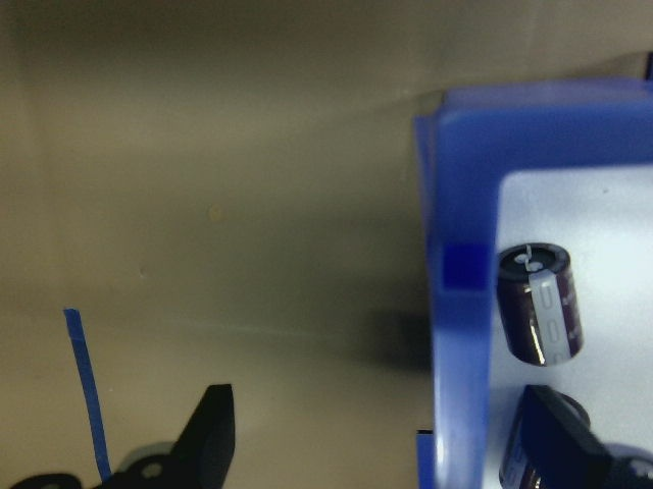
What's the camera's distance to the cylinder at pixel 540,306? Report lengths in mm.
The camera is 177 mm from the cylinder at pixel 540,306.

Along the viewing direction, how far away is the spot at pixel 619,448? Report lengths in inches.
The spot at pixel 619,448 sits about 9.4 in away.

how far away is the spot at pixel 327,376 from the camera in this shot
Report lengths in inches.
That's 10.9 in.

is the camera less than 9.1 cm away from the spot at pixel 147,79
Nope

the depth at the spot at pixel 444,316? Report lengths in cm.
I'd estimate 9.5 cm.

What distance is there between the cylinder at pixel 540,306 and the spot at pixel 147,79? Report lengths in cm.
They're about 19.8 cm apart.

